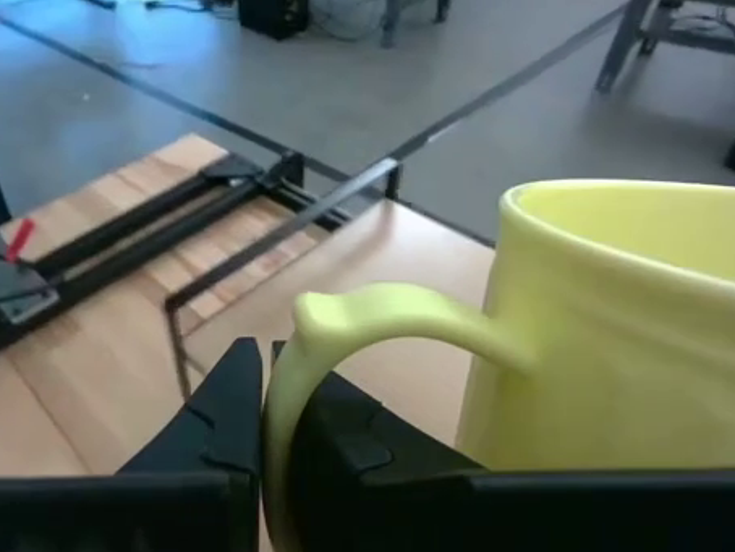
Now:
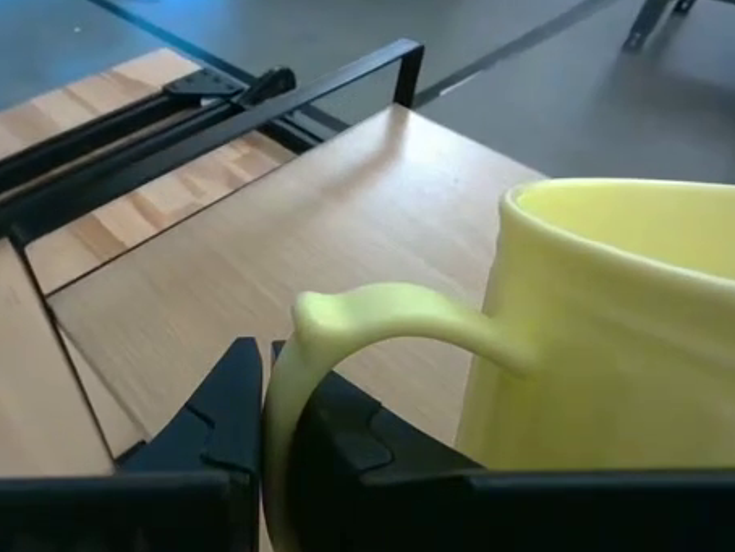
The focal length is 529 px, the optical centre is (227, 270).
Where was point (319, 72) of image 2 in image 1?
[315, 126]
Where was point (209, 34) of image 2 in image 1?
[212, 97]
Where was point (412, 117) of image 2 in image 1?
[398, 209]
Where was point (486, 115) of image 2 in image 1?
[472, 159]
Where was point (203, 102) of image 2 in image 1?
[231, 182]
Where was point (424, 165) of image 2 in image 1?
[410, 243]
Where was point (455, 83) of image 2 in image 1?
[440, 130]
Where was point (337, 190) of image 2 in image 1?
[351, 262]
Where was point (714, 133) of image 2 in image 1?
[685, 166]
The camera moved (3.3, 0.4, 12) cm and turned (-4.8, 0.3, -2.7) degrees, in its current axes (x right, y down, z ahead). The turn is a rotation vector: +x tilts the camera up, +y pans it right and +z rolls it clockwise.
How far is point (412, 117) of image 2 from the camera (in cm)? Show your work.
In image 1: (398, 209)
Lens distortion: small
Without the rotation = (398, 209) rotated by (4.8, -0.3, 2.7) degrees = (401, 172)
Parallax in y = 172 − 117 = 55 px
Pixels from centre = 172 − 270 = -98 px
Depth = (focal length × move down − pixels from centre × move ahead) ÷ parallax = (529 × 0.4 − (-98) × 12) ÷ 55 = (211.6 − (-1176)) ÷ 55 = 1387.6 ÷ 55 = 25.2 cm
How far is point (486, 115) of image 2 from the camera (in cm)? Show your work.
In image 1: (472, 159)
Lens distortion: small
Without the rotation = (472, 159) rotated by (4.8, -0.3, 2.7) degrees = (480, 124)
Parallax in y = 124 − 115 = 9 px, too small to triangulate
Estimated depth ≈ 208.8 cm
